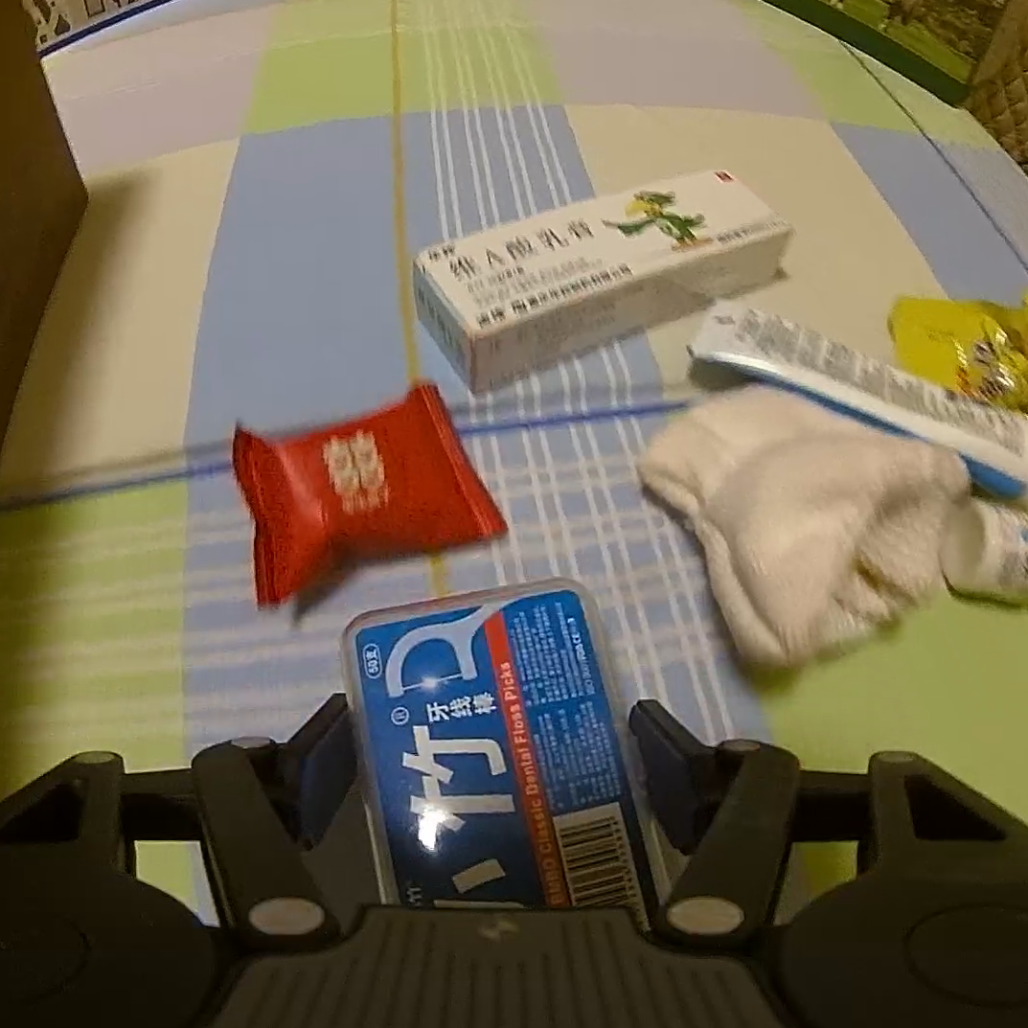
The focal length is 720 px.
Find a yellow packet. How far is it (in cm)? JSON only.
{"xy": [1006, 356], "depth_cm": 21.1}
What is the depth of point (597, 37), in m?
0.316
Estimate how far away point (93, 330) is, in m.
0.212
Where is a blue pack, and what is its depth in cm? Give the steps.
Location: (501, 793)
Edge pixels: (366, 787), (622, 747)
Size in the image = √((622 - 366)² + (787 - 747)²) = 259 px
True size ≈ 4.8 cm
Depth = focal length · true size / size in the image = 720 · 4.8 / 259 = 13.3 cm
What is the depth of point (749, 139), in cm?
27.9
